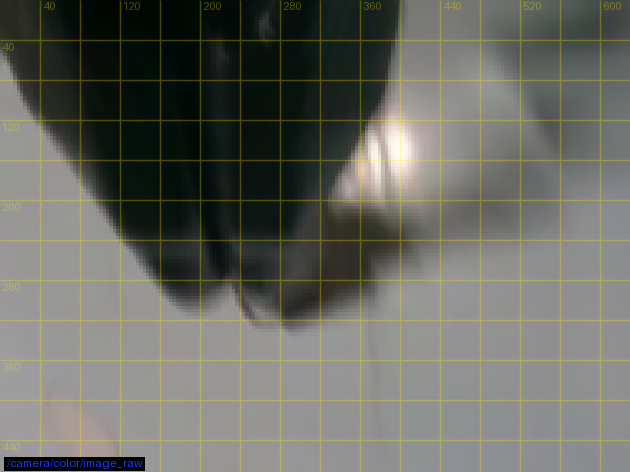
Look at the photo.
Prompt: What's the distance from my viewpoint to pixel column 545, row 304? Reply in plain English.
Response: Pixel column 545, row 304 has a depth from the camera of 16.8 centimeters.

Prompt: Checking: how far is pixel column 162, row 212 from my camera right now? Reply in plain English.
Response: Pixel column 162, row 212 is at a depth of 7.2 centimeters.

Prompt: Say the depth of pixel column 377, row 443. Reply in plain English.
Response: Looking through the camera, pixel column 377, row 443 is about 21.8 centimeters away.

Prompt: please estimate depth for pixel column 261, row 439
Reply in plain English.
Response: The camera is separated from pixel column 261, row 439 by 24.8 centimeters.

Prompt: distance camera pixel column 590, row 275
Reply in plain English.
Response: Along the camera's viewing axis, pixel column 590, row 275 is 16.0 centimeters out.

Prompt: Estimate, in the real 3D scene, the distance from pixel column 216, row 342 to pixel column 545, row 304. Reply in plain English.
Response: The estimated distance from pixel column 545, row 304 to pixel column 216, row 342 is 11.4 centimeters.

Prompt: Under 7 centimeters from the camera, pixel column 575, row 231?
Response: No.

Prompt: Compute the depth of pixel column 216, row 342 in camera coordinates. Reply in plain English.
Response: The camera is separated from pixel column 216, row 342 by 23.7 centimeters.

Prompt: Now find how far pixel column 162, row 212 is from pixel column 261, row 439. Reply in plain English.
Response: The segment joining pixel column 261, row 439 and pixel column 162, row 212 has a length of 19.2 centimeters.

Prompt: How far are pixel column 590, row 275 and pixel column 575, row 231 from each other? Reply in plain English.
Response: The actual distance between pixel column 590, row 275 and pixel column 575, row 231 is close to 1.1 centimeters.

